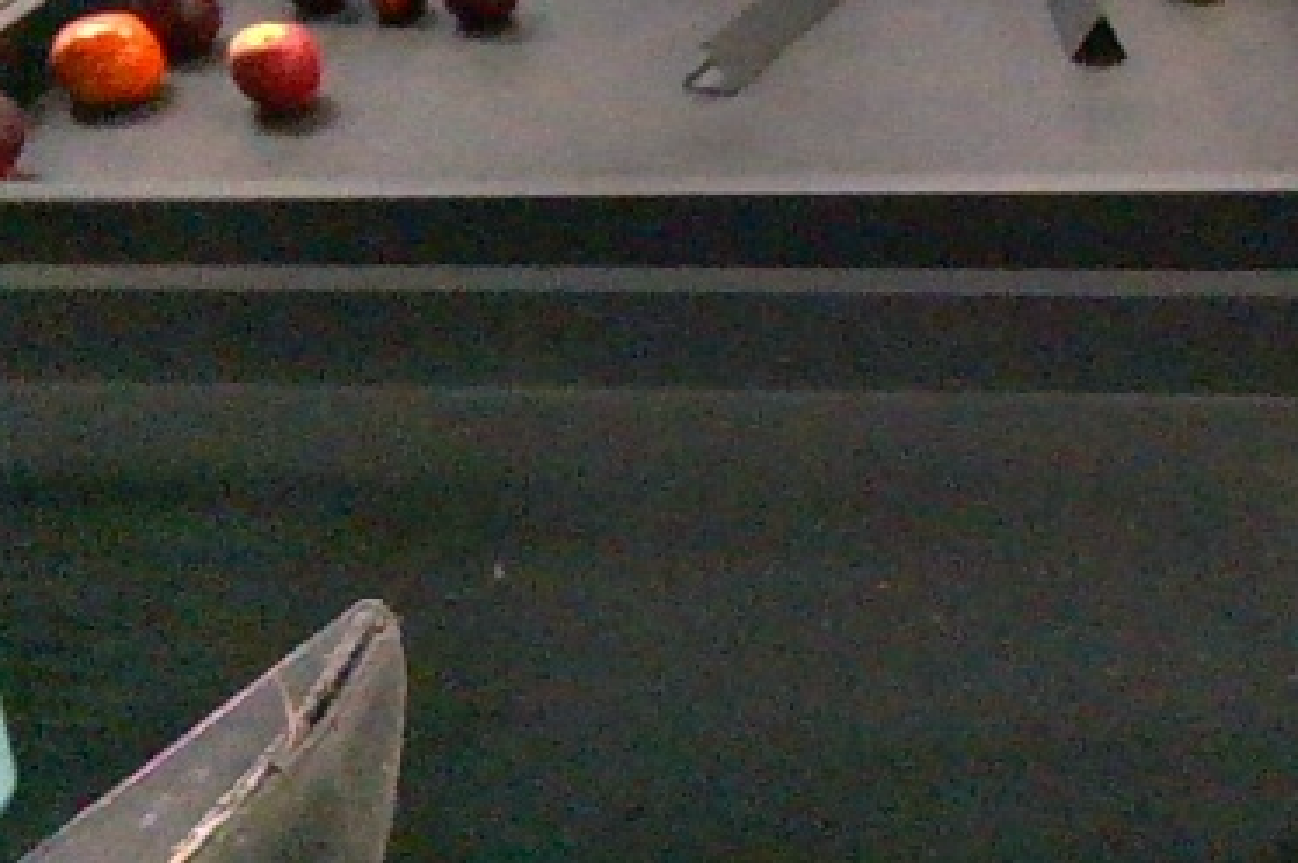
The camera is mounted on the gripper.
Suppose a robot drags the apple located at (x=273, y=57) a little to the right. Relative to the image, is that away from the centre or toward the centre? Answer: toward the centre
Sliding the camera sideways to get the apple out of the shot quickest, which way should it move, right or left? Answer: right
